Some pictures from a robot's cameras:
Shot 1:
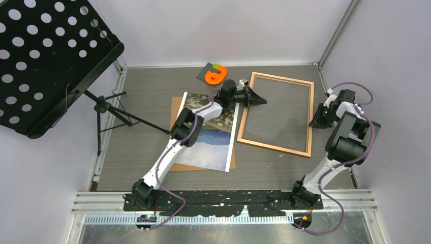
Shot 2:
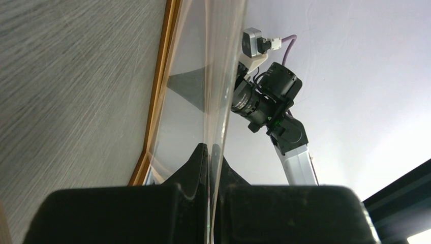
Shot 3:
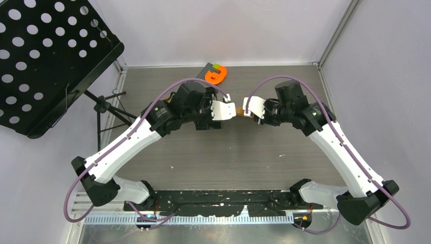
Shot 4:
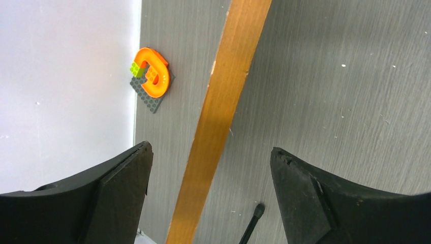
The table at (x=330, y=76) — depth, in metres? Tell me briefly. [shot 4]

0.354 meters.

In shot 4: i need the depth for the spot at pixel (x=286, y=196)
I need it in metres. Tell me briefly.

Estimated at 0.114 meters.

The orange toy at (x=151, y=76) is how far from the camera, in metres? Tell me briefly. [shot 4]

0.556 meters from the camera.

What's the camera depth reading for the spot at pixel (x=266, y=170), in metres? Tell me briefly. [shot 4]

0.441 meters.

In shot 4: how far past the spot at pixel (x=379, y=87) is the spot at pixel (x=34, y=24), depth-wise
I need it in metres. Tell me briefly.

The spot at pixel (x=34, y=24) is 0.126 meters farther back.

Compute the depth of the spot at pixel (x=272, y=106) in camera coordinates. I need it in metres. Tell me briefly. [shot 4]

The camera is 0.417 meters from the spot at pixel (x=272, y=106).

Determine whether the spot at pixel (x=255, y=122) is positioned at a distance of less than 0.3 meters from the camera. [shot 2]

no

